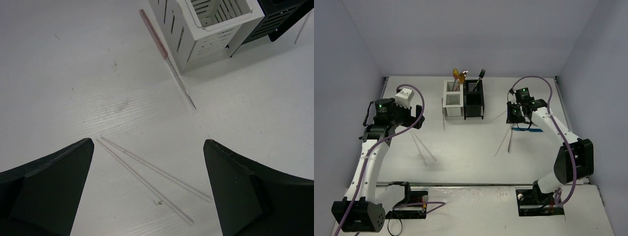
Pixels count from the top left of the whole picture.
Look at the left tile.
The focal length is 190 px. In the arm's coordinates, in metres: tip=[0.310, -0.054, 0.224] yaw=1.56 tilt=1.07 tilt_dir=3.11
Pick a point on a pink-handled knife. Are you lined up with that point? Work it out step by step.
Pink-handled knife: pixel (156, 39)
Where the gripper would land, going straight down: (147, 151)
Offset right in the picture: about 0.015 m
Offset up in the picture: about 0.224 m
Picture right, in the arm's axes = (cos(yaw), sin(yaw)) = (cos(1.56), sin(1.56)) = (0.011, 1.000)
Picture up, in the arm's axes = (-sin(yaw), cos(yaw)) = (-1.000, 0.011)
Move = offset right * picture right + offset up * picture up = 0.015 * (0.011, 1.000) + 0.224 * (-1.000, 0.011) = (-0.224, 0.017) m
Target = tip + move = (0.310, -0.054) + (-0.224, 0.017) = (0.086, -0.037) m
Distance to move = sqrt((-0.224)^2 + 0.017^2) = 0.225 m
Lined up (within 0.02 m)? 0.225 >= 0.02, so no
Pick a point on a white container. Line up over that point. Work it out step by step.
White container: pixel (206, 34)
Where the gripper would land, going straight down: (147, 151)
Offset right in the picture: about 0.076 m
Offset up in the picture: about 0.151 m
Picture right, in the arm's axes = (cos(yaw), sin(yaw)) = (cos(1.56), sin(1.56)) = (0.011, 1.000)
Picture up, in the arm's axes = (-sin(yaw), cos(yaw)) = (-1.000, 0.011)
Move = offset right * picture right + offset up * picture up = 0.076 * (0.011, 1.000) + 0.151 * (-1.000, 0.011) = (-0.150, 0.078) m
Target = tip + move = (0.310, -0.054) + (-0.150, 0.078) = (0.160, 0.024) m
Distance to move = sqrt((-0.150)^2 + 0.078^2) = 0.169 m
Lined up to begin with (within 0.02 m)? 0.169 >= 0.02, so no
